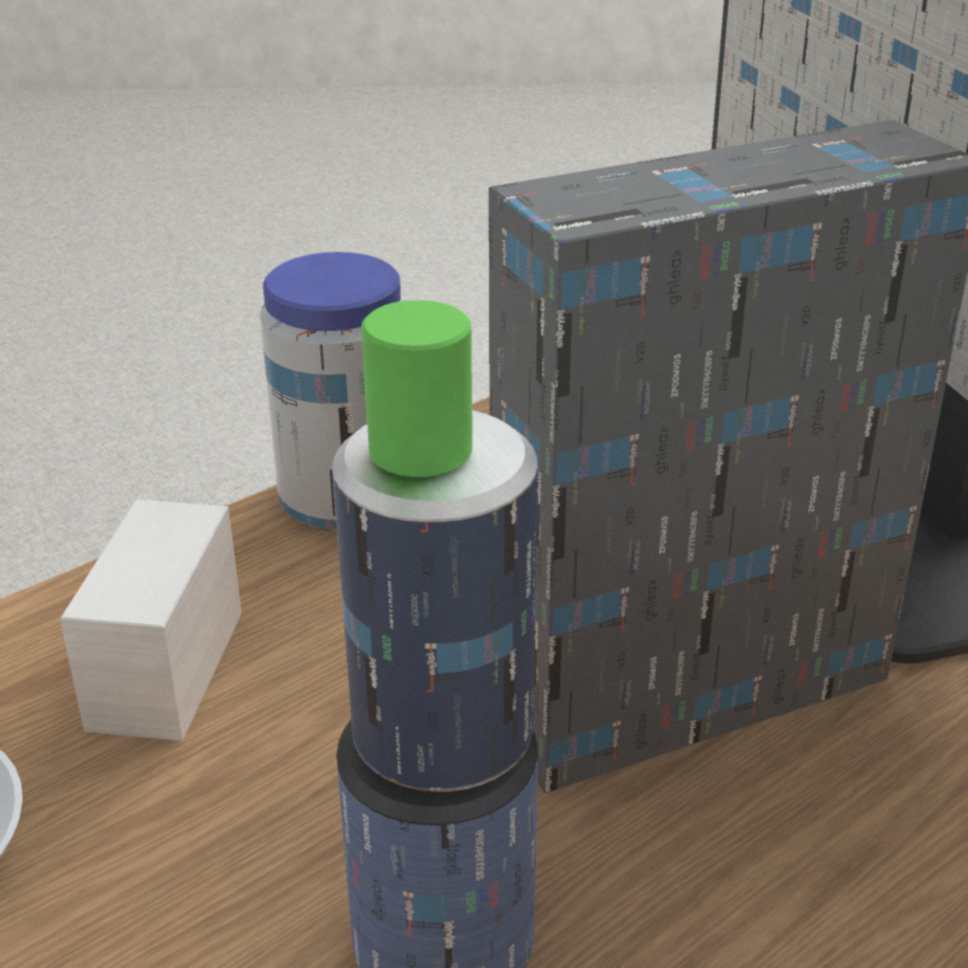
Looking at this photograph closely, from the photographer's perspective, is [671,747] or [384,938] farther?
[671,747]

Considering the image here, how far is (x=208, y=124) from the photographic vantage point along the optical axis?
11.478ft

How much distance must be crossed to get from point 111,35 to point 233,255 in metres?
1.223

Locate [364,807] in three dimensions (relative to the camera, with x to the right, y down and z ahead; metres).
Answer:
(-0.042, 0.114, 0.491)

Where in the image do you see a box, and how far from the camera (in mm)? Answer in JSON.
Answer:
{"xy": [153, 620], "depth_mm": 635}

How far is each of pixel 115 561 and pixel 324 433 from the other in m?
0.151

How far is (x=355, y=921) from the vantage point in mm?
538

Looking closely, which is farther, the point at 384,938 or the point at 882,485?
the point at 882,485

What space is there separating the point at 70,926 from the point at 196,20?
343.3cm

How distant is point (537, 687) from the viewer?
0.615 meters

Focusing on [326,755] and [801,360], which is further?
[326,755]

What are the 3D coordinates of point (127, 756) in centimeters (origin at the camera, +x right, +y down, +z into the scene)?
(-16.9, 12.9, 66.1)

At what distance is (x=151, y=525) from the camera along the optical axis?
27.55 inches

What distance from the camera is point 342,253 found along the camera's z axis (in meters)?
0.798

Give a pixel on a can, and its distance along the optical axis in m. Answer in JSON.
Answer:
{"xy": [439, 610], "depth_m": 0.441}

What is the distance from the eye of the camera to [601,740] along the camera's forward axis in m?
0.636

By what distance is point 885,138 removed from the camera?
58.2 centimetres

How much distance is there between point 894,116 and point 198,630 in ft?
1.512

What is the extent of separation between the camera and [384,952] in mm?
528
